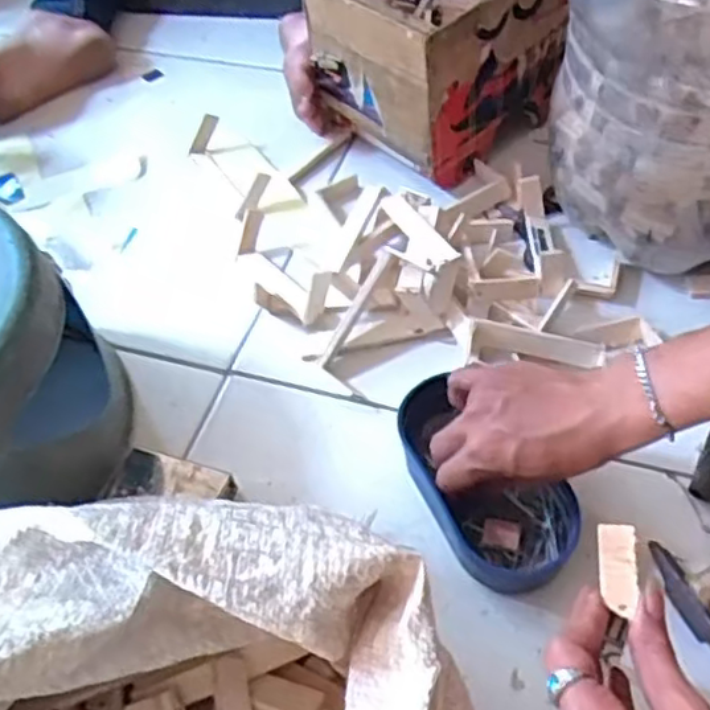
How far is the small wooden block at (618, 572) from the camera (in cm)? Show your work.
Edges: (617, 524), (621, 619)
Physical size ≈ 5.0 cm
Size in pixels = √((621 − 617)² + (619 − 524)²) = 95 px
Focal length ≈ 820 px
Depth = focal length × physical size / size in pixels = 820 × 5.0 / 95 = 43.2 cm
